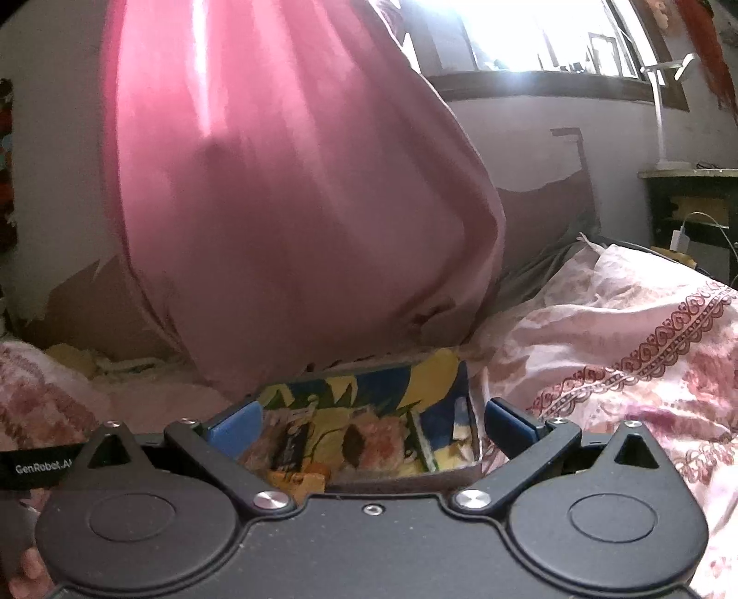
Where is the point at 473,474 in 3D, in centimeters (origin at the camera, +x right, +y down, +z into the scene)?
(10.8, 16.8, 33.3)

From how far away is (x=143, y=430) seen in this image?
1.758 ft

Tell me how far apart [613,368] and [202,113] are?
1.015m

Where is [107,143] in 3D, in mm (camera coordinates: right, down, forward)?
(-632, -418, 557)

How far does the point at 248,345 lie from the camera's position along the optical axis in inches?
29.72

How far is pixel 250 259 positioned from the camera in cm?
74.6

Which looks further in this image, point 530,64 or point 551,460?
point 530,64

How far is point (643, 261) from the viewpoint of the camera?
432mm

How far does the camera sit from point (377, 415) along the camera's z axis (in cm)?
50.7

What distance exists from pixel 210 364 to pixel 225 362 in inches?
1.36

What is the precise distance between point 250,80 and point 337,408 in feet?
2.277

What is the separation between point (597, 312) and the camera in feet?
1.376

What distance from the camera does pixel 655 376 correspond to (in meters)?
0.333

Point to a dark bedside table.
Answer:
(692, 208)

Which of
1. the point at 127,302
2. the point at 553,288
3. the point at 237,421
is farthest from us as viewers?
the point at 127,302

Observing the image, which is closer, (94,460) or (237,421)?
(94,460)

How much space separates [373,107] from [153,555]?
71.4 cm

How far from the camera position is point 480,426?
0.387 m
